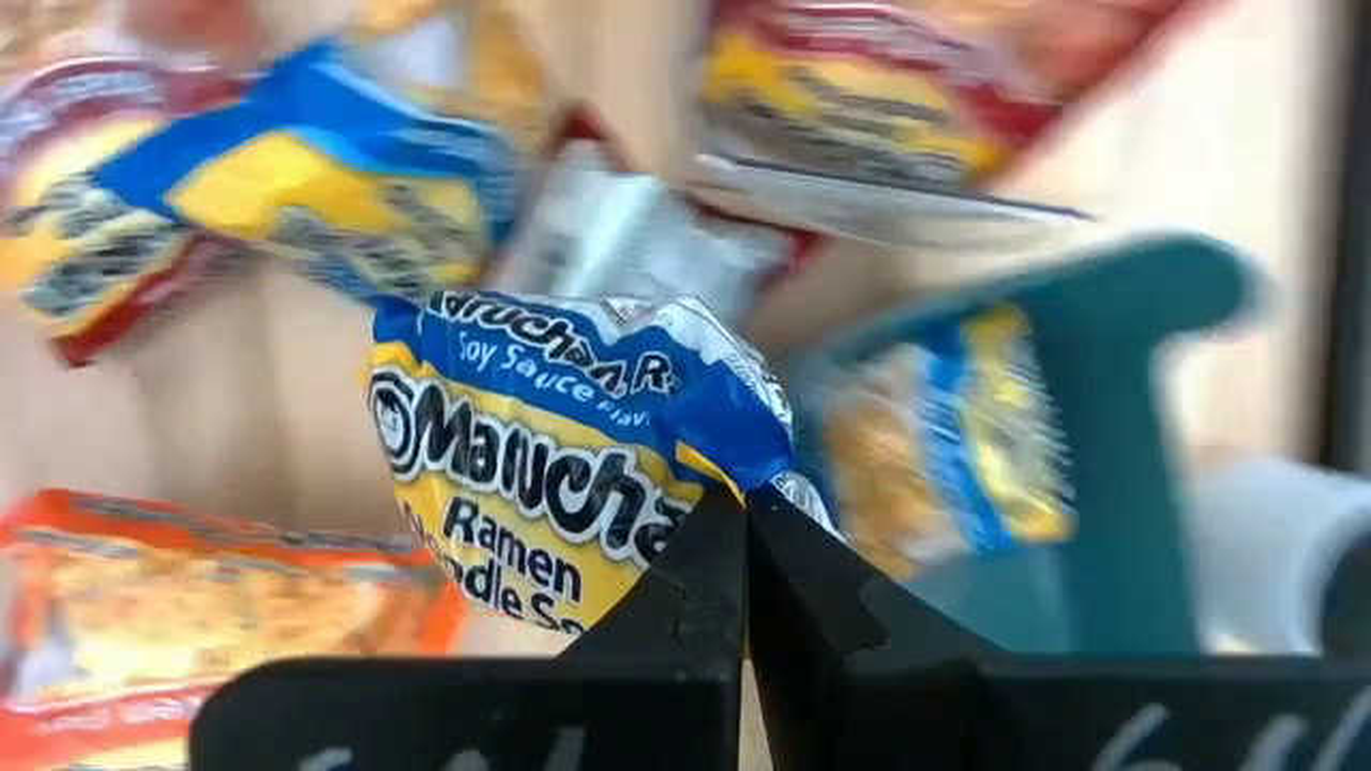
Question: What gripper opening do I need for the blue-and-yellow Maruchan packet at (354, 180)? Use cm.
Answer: 5.1

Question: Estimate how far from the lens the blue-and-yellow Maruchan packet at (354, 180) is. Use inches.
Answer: 6.8

